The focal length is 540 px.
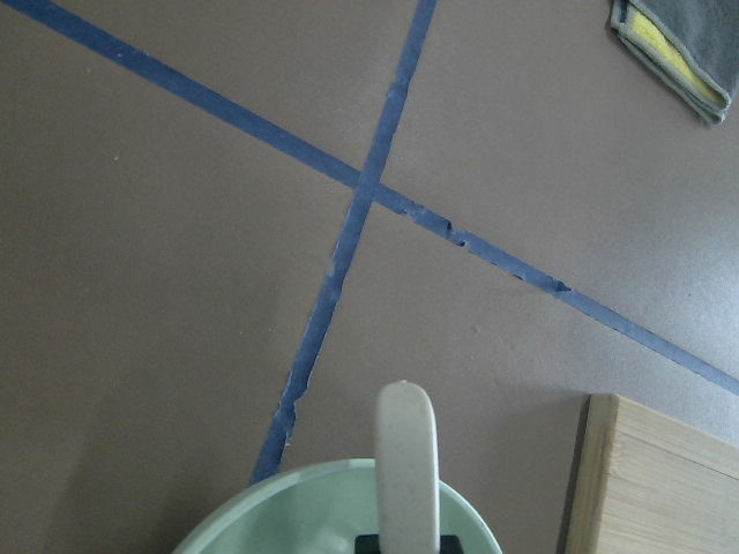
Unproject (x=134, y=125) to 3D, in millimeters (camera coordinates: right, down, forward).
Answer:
(-90, -60, 206)

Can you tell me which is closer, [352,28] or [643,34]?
[352,28]

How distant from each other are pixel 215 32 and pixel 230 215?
0.079 m

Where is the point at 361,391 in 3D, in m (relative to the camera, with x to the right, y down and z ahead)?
(-0.004, 0.049, 0.235)

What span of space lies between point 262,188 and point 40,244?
0.084 m

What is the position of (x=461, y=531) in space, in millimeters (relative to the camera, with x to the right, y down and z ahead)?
(32, 89, 190)

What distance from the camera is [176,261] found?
206mm

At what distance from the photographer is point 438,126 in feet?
0.900

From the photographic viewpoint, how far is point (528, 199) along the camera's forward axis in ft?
0.975

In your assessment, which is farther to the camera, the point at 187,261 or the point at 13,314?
the point at 187,261

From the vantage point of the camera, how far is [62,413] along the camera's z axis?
0.599ft

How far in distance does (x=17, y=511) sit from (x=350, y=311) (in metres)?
0.138

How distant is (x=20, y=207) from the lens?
0.185m

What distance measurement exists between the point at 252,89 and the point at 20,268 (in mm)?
114

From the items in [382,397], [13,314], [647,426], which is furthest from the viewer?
[647,426]

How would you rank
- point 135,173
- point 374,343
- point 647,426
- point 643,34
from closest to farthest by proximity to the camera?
point 135,173 < point 374,343 < point 647,426 < point 643,34

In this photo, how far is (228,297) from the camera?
214mm

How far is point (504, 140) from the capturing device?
295 mm

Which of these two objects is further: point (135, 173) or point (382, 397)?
point (135, 173)

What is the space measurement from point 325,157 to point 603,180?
0.185 metres

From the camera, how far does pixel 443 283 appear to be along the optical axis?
0.263 meters

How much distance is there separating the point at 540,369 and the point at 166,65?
0.228 metres

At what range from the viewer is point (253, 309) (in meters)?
0.218
